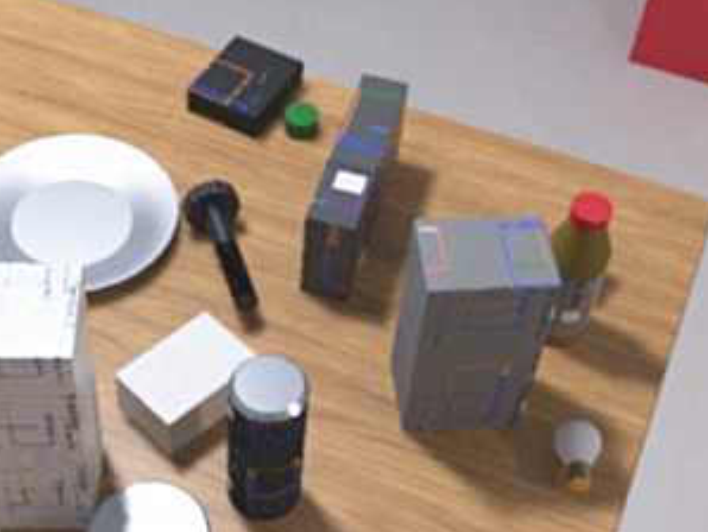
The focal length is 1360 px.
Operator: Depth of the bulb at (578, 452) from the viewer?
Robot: 98.6 cm, roughly.
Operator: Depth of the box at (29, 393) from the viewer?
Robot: 81.4 cm, roughly.
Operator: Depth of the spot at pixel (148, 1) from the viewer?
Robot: 267.3 cm, roughly.
